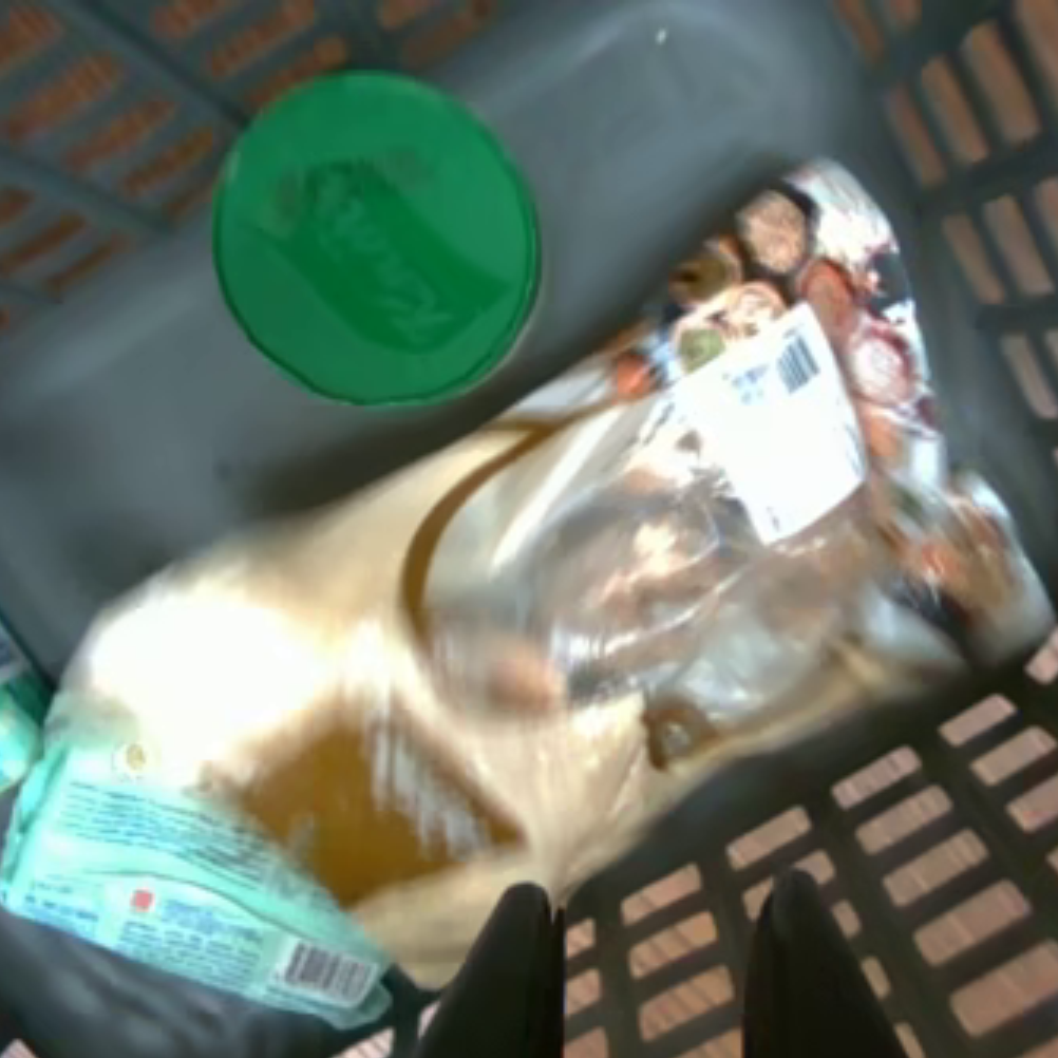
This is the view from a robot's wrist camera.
Q1. Which side edge of the image does the pale green packet at pixel column 134, row 866 manage to be nearer to than the green lid, left or right? Format: JSON
A1. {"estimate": "left"}

Q2. If a tape measure were stretched from the green lid to the pale green packet at pixel column 134, row 866, which way would it unroll in the image, right or left? Format: JSON
A2. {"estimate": "left"}

Q3. Scanning the photo from top to bottom, do you reach the pale green packet at pixel column 134, row 866 after the green lid? Format: JSON
A3. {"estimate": "yes"}

Q4. In a depth visualization where nearer surfaces are drawn brighter, which would appear brighter, the pale green packet at pixel column 134, row 866 or the green lid? Format: JSON
A4. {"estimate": "the green lid"}

